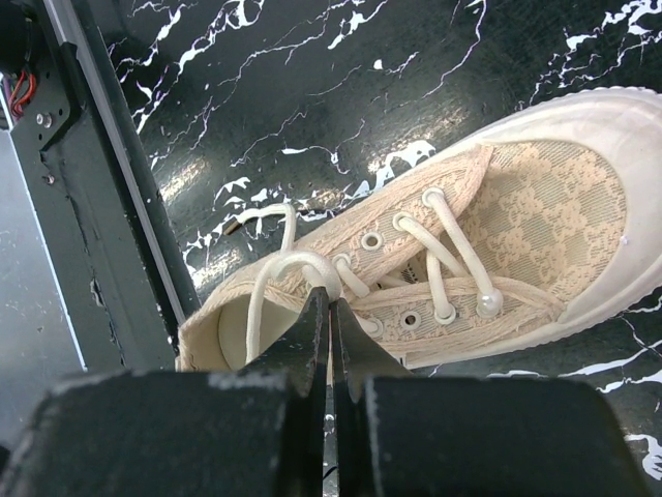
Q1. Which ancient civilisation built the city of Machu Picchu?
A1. The Inca civilisation

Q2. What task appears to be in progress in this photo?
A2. The gripper appears to be handling the lace of a shoe, possibly to tie or thread it.

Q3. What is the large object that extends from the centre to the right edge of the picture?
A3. It is a beige lace-up shoe with a pale sole.

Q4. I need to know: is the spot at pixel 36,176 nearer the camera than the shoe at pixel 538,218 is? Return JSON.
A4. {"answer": false}

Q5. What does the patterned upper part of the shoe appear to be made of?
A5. It appears to be made of a lace-like woven fabric.

